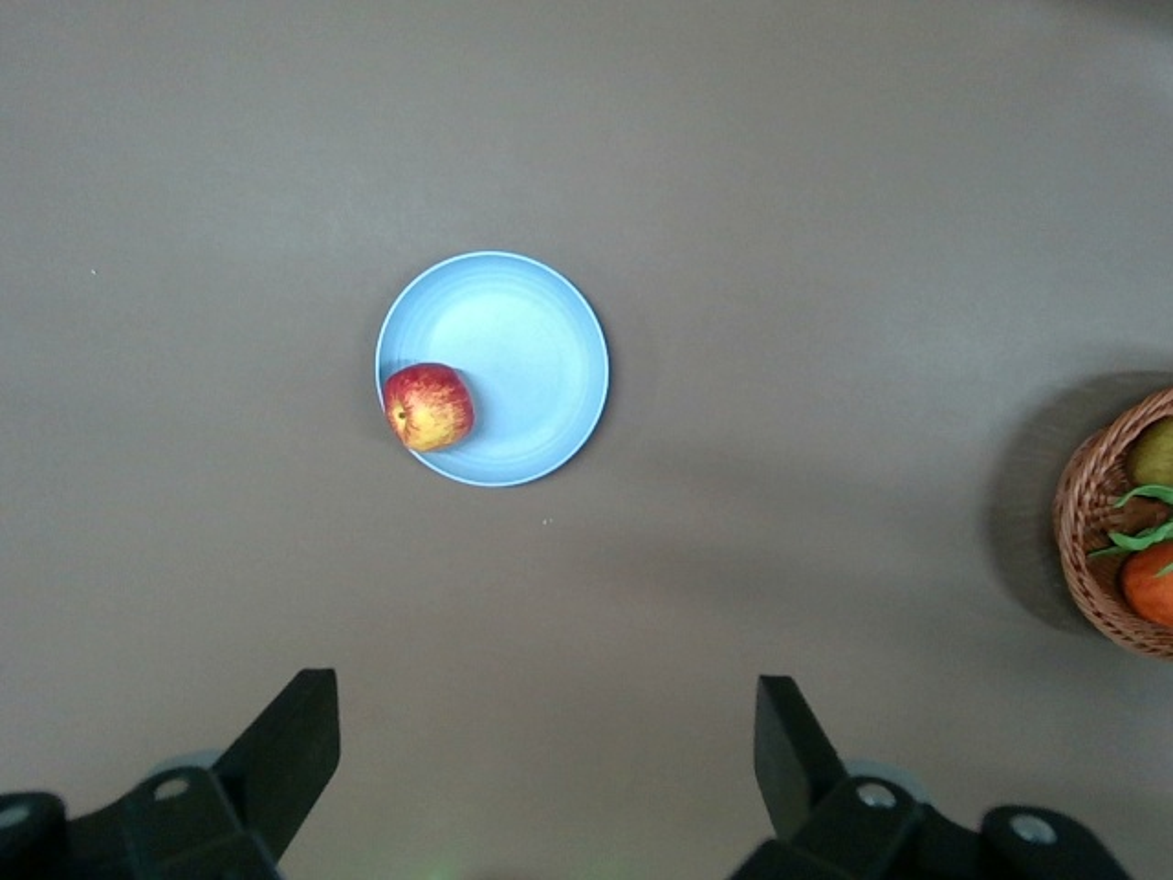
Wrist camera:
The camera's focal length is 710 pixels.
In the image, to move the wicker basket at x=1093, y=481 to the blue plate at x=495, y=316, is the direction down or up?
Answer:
Up
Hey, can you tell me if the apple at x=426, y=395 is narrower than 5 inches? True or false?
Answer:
True
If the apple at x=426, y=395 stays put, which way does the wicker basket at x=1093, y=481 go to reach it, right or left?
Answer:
Left
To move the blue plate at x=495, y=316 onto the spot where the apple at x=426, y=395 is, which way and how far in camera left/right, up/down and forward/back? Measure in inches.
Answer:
Left: 2.0 inches; down: 2.8 inches; back: 1.7 inches
